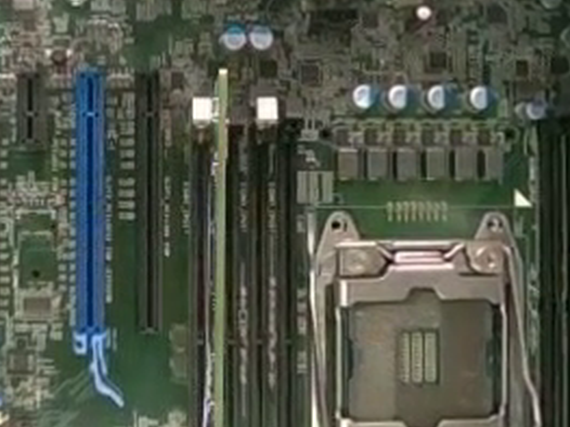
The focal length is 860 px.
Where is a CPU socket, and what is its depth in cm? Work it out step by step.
Location: (423, 393)
Edge pixels: (315, 357), (527, 357)
Size in pixels = 527 - 315 = 212 px
Physical size ≈ 7.7 cm
Depth = focal length × physical size / size in pixels = 860 × 7.7 / 212 = 31.2 cm
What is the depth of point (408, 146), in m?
0.307
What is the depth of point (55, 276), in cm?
30.5
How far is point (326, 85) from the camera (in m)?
0.308
